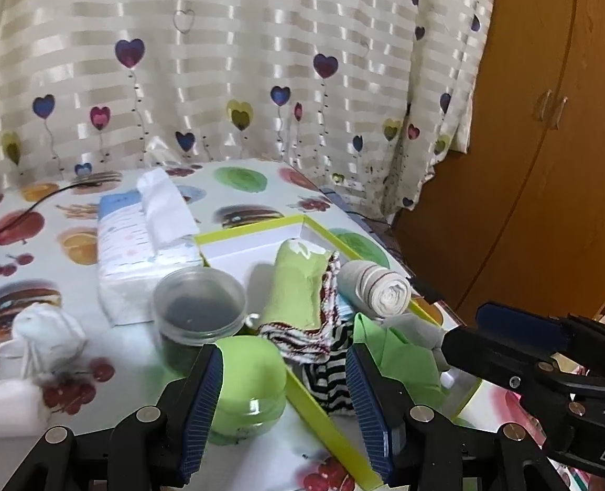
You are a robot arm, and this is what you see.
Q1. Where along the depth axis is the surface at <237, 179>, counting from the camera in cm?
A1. 53.0 centimetres

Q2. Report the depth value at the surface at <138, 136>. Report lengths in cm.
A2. 59.8 centimetres

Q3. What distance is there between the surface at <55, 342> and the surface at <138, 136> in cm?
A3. 55.1 centimetres

